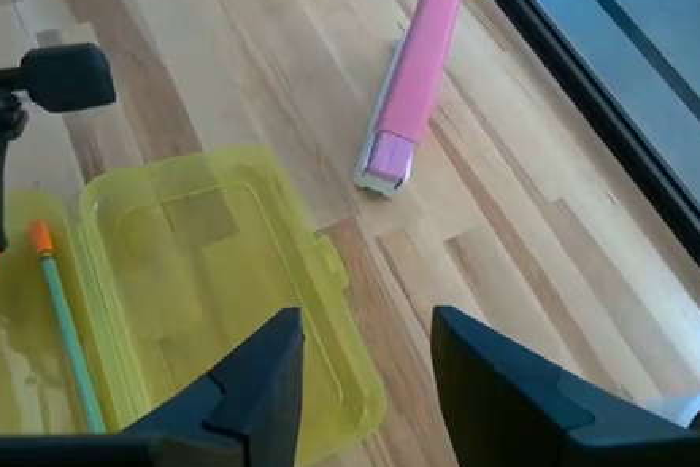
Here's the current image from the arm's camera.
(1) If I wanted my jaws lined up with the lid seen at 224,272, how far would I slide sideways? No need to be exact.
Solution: For the lid seen at 224,272: 0.08 m left.
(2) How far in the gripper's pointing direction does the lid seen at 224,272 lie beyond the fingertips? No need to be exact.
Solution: About 0.23 m, forward only.
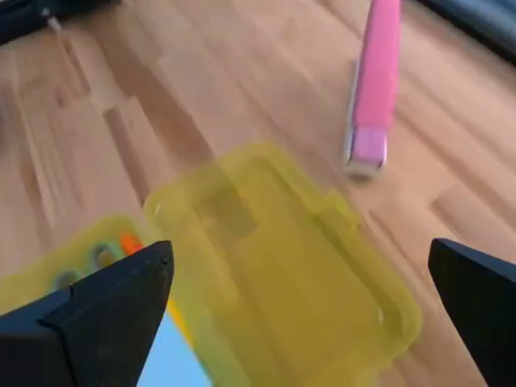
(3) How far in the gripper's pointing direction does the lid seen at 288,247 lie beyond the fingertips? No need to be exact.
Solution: About 0.17 m, forward only.
